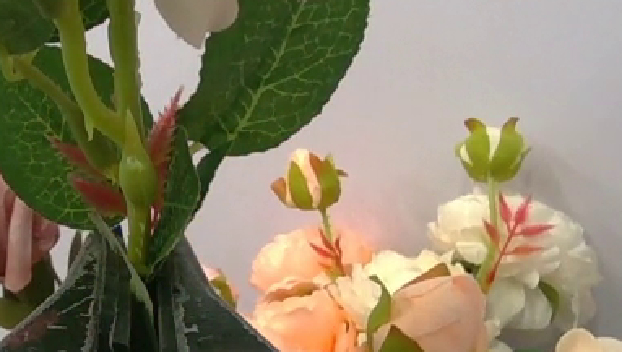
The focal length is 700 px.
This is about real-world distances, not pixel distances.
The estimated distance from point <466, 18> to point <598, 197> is 0.102 m.
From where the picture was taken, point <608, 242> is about 0.356 m away.
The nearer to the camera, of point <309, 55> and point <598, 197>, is point <309, 55>.
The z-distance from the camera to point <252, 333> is 0.092 m.
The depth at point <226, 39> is 0.116 m.
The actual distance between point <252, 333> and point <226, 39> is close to 0.049 m.
